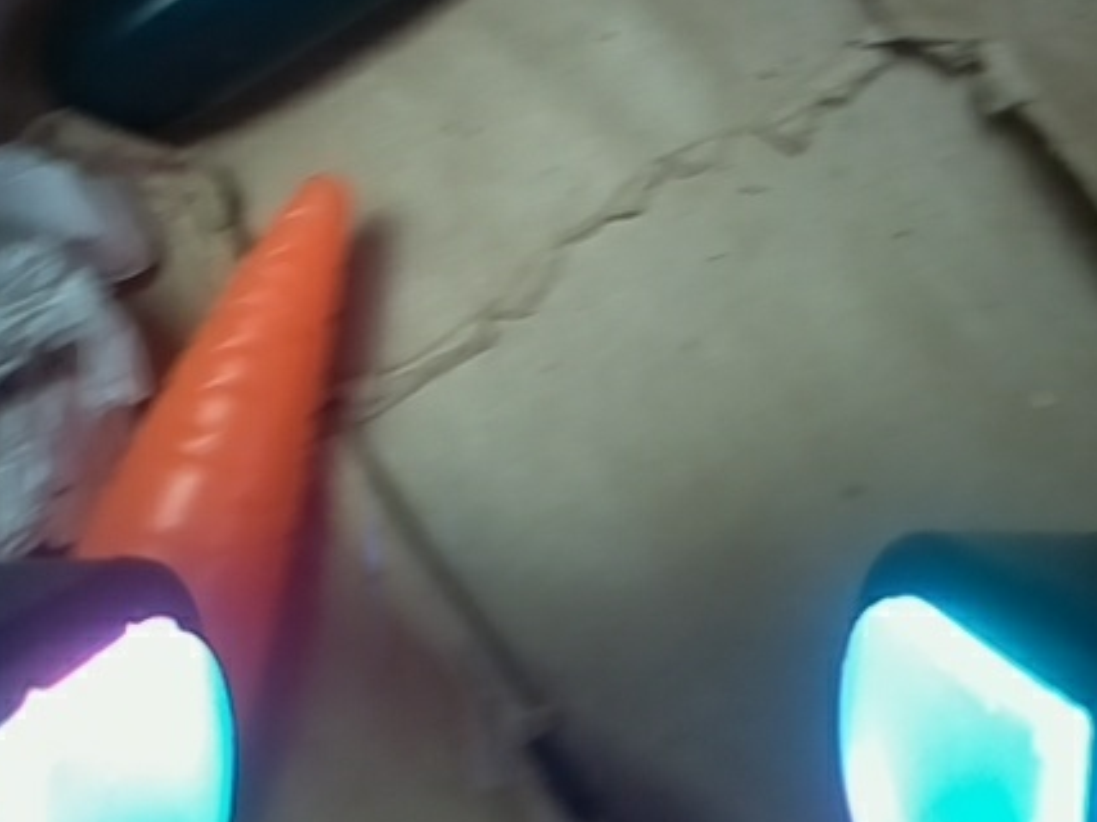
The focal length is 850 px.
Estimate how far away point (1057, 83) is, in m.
0.110
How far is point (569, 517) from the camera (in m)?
0.116
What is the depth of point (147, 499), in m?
0.101
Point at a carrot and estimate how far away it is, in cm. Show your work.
Pixel: (206, 494)
Endpoints: (145, 419), (308, 455)
Span in the image = √((308 − 145)² + (455 − 419)²) = 167 px
True span ≈ 2.0 cm
Depth = focal length × true span ÷ span in the image = 850 × 2.0 ÷ 167 = 10.2 cm
